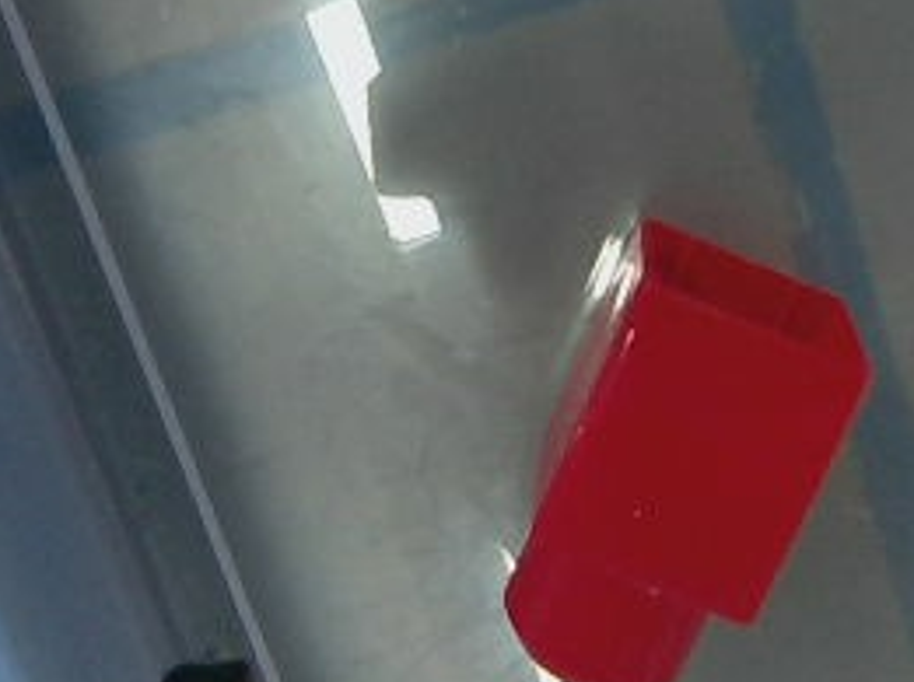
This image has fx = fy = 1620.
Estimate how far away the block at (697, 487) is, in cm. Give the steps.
Actual span ≈ 3.3 cm
Edges: (556, 429), (798, 530)
Apparent span = √((798 − 556)² + (530 − 429)²) = 262 px
Depth = focal length × actual span / apparent span = 1620 × 3.3 / 262 = 20.4 cm
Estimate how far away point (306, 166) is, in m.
0.230
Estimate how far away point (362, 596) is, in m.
0.243
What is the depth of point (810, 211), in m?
0.233
